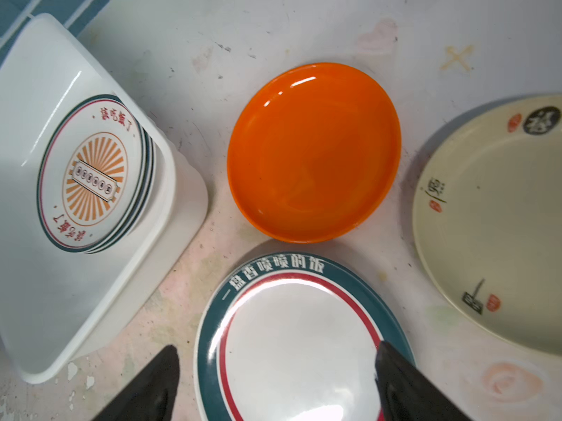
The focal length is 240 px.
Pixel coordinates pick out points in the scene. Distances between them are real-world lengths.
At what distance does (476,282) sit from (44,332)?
40.2 centimetres

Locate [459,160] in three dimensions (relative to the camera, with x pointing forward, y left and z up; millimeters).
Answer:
(181, -132, 35)

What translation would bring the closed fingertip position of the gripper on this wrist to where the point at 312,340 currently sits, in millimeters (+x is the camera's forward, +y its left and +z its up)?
(108, -30, -50)

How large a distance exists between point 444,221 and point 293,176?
12.4cm

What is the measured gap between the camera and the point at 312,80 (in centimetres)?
22.1

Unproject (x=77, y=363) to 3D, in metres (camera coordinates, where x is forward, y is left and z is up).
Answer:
(0.281, 0.255, -0.180)

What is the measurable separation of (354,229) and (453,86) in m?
0.132

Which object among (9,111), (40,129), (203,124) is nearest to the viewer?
(203,124)

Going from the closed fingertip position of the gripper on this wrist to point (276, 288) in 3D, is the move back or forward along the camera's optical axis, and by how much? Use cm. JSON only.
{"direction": "forward", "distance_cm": 11.9}

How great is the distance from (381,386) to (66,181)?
0.386m

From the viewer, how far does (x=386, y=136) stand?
0.193m

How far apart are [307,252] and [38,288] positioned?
0.321m

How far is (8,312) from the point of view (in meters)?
0.234

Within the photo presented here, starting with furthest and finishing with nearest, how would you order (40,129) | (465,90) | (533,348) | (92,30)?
(92,30) > (40,129) > (465,90) > (533,348)

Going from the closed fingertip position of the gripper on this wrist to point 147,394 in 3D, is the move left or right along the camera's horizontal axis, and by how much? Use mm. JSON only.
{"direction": "left", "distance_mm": 36}

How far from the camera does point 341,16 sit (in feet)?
0.788

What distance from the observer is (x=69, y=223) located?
27.5 cm

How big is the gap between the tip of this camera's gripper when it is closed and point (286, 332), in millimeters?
126

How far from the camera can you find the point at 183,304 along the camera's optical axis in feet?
0.806

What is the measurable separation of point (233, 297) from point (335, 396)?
112 millimetres

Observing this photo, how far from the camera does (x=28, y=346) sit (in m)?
0.222

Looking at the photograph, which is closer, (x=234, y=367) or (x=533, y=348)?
(x=533, y=348)

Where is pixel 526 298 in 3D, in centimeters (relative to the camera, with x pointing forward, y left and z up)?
(16.0, -16.3, -5.5)

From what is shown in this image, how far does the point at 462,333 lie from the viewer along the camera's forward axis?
0.168 meters

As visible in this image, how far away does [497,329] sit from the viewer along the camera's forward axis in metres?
0.153

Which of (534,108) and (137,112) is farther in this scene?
(137,112)

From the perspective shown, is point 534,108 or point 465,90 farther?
point 465,90
